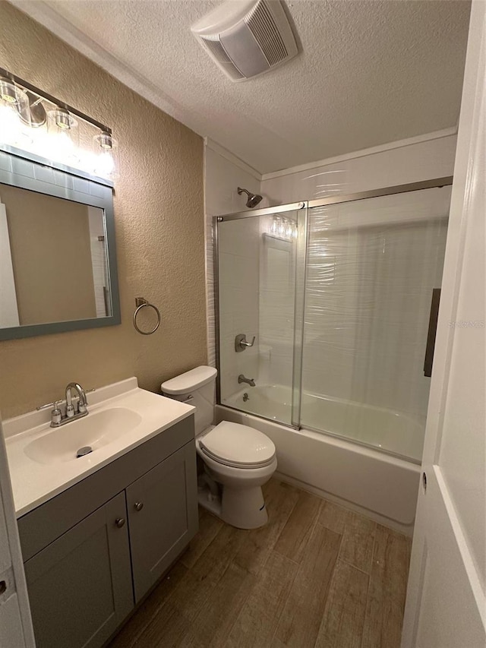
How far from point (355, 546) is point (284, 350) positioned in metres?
1.32

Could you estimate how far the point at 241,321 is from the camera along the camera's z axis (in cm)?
229

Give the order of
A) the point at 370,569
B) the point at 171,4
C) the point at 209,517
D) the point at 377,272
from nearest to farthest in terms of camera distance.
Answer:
1. the point at 171,4
2. the point at 370,569
3. the point at 209,517
4. the point at 377,272

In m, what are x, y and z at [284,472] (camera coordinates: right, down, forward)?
(0.29, 1.05, 1.89)

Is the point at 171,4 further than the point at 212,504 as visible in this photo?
No

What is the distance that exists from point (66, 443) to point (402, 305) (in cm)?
221

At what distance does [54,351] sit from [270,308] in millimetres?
1625

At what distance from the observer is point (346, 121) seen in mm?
1637

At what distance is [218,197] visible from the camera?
199 cm

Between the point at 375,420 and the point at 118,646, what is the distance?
1887 millimetres

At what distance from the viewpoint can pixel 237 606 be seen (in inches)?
46.2

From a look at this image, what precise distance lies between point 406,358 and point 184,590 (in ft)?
6.42

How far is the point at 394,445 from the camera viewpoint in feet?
5.56

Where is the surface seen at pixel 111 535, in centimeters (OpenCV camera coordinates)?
(-47, 76, 95)

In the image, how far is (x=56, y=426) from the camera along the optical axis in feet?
3.67

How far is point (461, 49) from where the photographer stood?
1.14 m

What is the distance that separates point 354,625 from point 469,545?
108 centimetres

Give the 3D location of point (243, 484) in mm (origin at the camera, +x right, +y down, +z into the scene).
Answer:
(2, 869, 1442)

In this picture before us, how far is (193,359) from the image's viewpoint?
1894mm

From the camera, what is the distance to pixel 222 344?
7.04 feet

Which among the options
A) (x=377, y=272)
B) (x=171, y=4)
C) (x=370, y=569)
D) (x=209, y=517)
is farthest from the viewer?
(x=377, y=272)

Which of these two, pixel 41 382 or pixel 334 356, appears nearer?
pixel 41 382
